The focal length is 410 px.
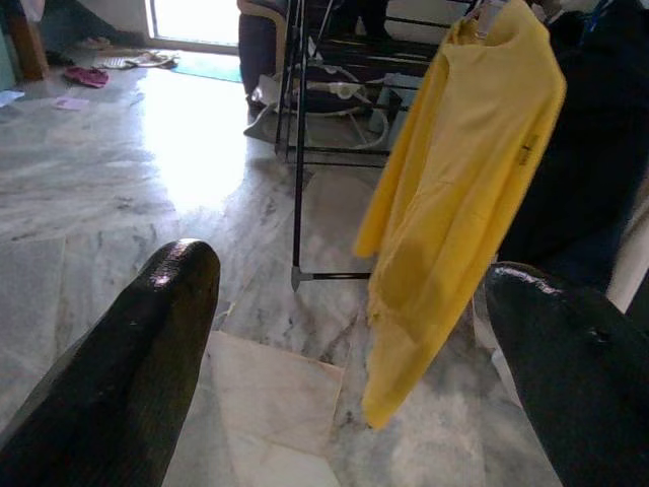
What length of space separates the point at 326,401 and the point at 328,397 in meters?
0.01

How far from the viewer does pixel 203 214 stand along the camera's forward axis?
1.32 m

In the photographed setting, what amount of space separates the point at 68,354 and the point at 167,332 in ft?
0.05

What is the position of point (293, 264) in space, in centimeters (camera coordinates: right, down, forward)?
(-9.2, 5.8, 108.1)

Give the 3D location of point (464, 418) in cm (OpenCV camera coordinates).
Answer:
(29.3, 38.1, 88.7)

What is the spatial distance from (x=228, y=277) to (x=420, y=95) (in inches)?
27.89

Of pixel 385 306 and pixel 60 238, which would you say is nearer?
pixel 385 306

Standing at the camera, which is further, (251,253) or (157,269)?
(251,253)

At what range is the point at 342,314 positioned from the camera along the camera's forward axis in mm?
1070

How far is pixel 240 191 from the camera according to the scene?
4.786 feet

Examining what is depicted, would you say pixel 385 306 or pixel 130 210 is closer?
pixel 385 306

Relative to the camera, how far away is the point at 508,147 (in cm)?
39.8

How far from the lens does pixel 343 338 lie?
1.01 m

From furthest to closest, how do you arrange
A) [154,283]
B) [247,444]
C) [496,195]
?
[247,444] → [496,195] → [154,283]

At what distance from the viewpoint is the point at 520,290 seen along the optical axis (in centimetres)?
8.7

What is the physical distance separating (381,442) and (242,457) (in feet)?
0.89

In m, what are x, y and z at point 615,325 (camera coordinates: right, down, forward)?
(0.047, 0.014, 0.067)

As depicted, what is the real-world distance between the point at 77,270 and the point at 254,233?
48.0 centimetres

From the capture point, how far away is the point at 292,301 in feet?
3.54

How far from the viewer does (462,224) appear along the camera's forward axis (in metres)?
0.43

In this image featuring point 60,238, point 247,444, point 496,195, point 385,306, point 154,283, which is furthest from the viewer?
point 60,238

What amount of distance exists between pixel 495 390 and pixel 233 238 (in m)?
0.81

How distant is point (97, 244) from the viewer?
113.6 centimetres
